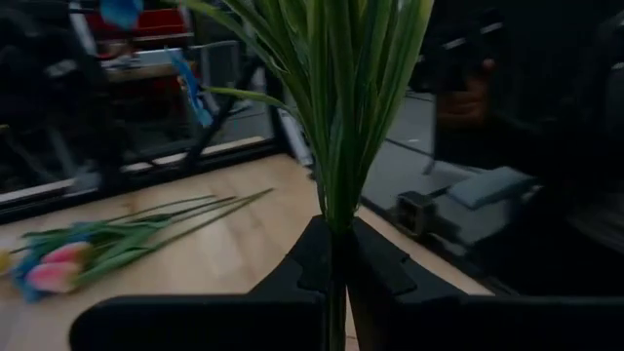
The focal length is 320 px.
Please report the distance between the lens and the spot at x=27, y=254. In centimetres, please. 40.5 cm
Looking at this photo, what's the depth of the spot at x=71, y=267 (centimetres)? 37.3 cm
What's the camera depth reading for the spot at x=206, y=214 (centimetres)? 52.2 cm
